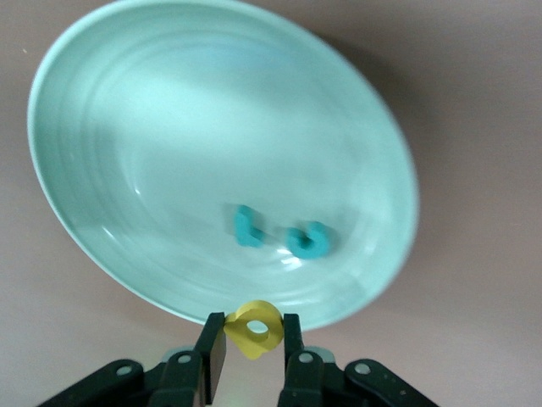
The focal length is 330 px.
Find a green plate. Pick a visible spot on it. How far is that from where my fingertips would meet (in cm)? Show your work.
Where the fingertips would meet: pixel (253, 331), depth ≈ 16.4 cm
Green plate: pixel (102, 254), depth ≈ 21.4 cm
Forward = object depth − fingertip depth = 21.4 − 16.4 = 5.0 cm
Right of the fingertips ≈ -10.2 cm
Down from the fingertips ≈ -3.1 cm
Total distance = √(forward² + right² + down²) = √(5.0² + (-10.2)² + (-3.1)²) = 11.8 cm
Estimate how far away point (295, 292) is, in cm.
21.3
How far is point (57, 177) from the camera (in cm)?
18.2
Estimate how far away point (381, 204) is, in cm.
16.2
